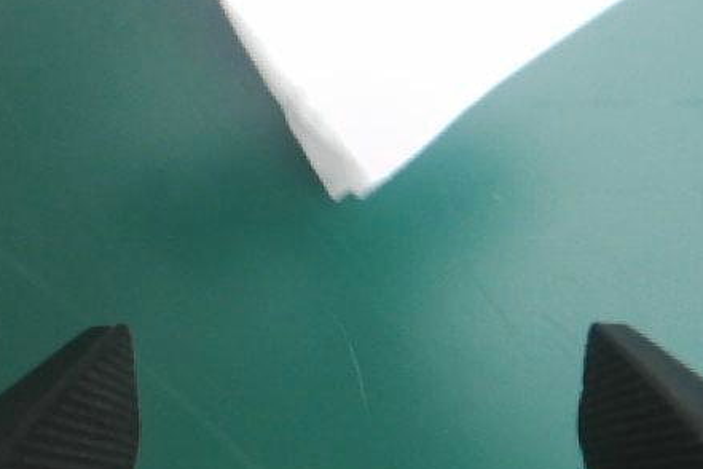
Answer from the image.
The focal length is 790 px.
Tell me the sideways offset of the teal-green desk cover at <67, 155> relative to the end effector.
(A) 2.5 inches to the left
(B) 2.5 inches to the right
A

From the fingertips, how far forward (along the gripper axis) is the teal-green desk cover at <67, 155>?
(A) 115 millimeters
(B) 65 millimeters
B

